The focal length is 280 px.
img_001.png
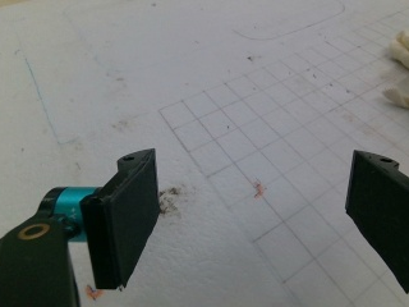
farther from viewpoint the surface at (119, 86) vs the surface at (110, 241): the surface at (119, 86)
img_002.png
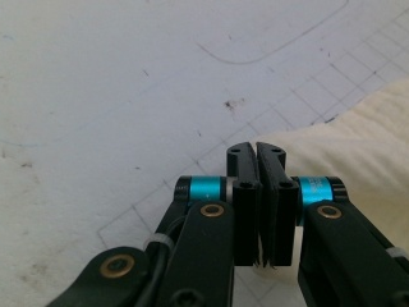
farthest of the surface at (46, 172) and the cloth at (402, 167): the surface at (46, 172)
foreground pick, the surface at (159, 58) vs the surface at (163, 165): the surface at (163, 165)
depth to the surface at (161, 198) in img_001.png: 16.3 centimeters
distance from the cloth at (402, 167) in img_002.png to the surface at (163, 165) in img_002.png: 11.9 centimeters
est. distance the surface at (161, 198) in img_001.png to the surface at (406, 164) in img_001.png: 15.4 centimeters
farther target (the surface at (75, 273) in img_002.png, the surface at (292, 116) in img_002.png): the surface at (292, 116) in img_002.png
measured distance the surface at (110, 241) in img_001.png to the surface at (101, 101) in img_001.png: 17.2 centimeters
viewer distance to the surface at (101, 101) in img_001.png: 22.1 centimeters
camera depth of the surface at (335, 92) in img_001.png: 21.3 centimeters
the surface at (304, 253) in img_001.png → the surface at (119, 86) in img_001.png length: 18.6 centimeters
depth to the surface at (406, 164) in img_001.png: 16.7 centimeters
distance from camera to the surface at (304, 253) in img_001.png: 13.7 centimeters
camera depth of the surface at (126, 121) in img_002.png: 16.5 centimeters
